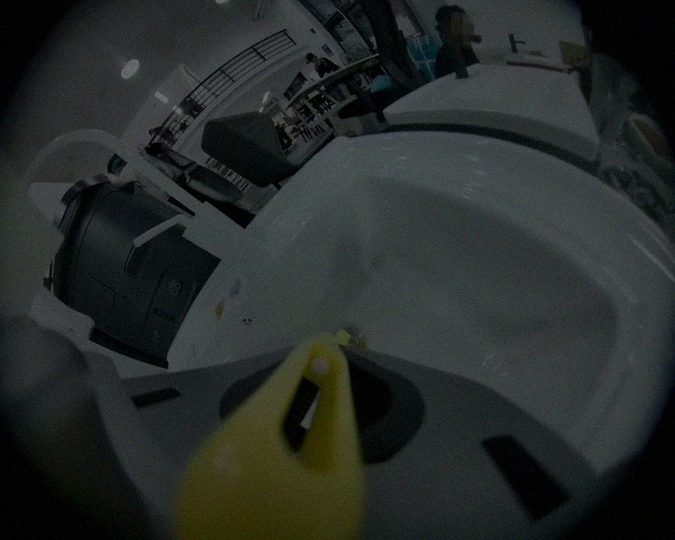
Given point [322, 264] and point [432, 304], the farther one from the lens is point [322, 264].
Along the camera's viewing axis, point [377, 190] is 183 millimetres out.
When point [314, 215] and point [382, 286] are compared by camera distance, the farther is point [382, 286].
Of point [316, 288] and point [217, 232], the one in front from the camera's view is point [217, 232].
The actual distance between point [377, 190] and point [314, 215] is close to 87 millimetres.
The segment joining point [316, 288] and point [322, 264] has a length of 44 millimetres.
